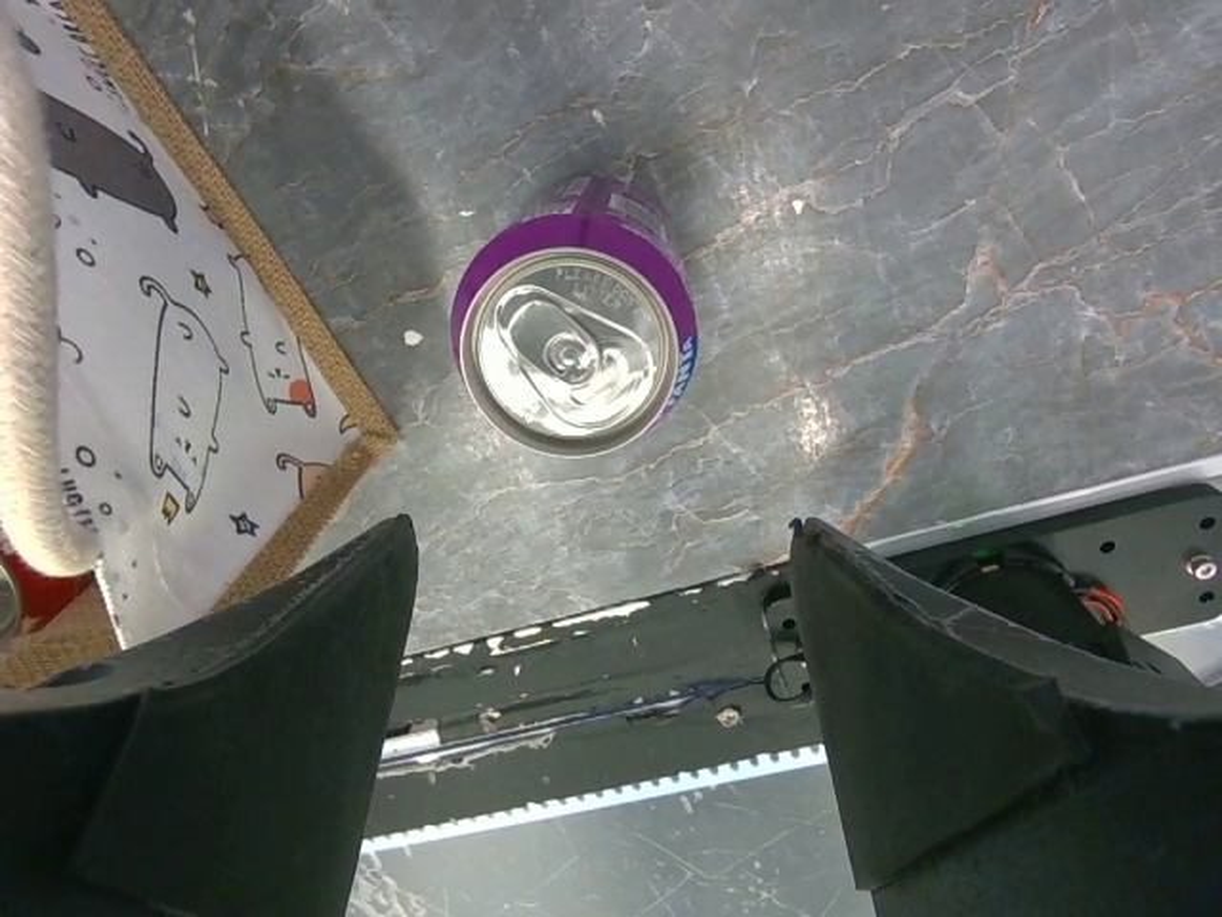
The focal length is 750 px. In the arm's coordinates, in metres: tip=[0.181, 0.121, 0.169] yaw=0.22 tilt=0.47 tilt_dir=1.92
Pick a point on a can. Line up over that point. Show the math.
Can: pixel (575, 342)
Spot straight below the gripper: (615, 444)
Error right in the image ≈ -0.009 m
Error up in the image ≈ 0.028 m
Image right, in the arm's axes = (cos(yaw), sin(yaw)) = (cos(0.22), sin(0.22)) = (0.976, 0.218)
Image up, in the arm's axes = (-sin(yaw), cos(yaw)) = (-0.218, 0.976)
Move = error right × image right + error up × image up = -0.009 × (0.976, 0.218) + 0.028 × (-0.218, 0.976) = (-0.015, 0.025) m
Goal = tip + move = (0.181, 0.121) + (-0.015, 0.025) = (0.166, 0.146) m
Length of the move = √((-0.015)² + 0.025²) = 0.029 m
Lined up to begin with (within 0.02 m)? 0.029 ≥ 0.02, so no
